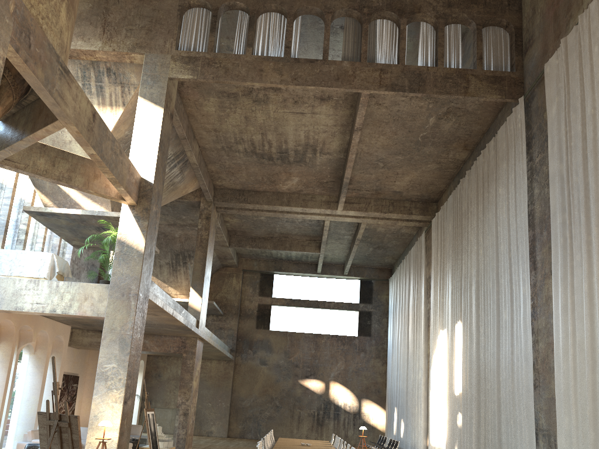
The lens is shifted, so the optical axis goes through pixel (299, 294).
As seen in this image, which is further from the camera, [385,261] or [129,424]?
[385,261]

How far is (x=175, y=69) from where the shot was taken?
1158 centimetres

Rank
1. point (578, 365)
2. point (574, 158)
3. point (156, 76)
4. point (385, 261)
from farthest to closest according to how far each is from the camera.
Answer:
point (385, 261) → point (156, 76) → point (574, 158) → point (578, 365)

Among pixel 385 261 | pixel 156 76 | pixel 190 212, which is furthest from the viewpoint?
pixel 385 261

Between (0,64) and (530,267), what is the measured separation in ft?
31.7

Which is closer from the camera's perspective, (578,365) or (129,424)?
(578,365)

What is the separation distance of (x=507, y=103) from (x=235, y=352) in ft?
60.1

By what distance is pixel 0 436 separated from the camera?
46.2 ft

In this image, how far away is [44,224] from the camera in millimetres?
14095

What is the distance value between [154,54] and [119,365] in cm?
702

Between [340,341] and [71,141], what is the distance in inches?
689

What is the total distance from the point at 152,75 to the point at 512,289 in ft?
30.3

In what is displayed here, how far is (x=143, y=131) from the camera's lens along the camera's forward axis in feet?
36.9

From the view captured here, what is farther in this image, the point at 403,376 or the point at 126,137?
the point at 403,376

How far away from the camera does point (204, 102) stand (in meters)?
13.4

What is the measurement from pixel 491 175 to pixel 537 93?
2.35 m

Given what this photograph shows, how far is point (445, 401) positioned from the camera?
1541cm

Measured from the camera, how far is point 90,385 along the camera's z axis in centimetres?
1933

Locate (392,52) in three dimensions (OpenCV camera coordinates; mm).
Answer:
(2199, -5684, 12115)

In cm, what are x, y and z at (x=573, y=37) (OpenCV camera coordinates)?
(485, -454, 909)

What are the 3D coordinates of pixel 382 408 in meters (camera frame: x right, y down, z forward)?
(4.28, 5.88, 26.41)

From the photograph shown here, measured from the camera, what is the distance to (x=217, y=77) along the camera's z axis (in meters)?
11.5

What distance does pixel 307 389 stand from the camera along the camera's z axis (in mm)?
26592
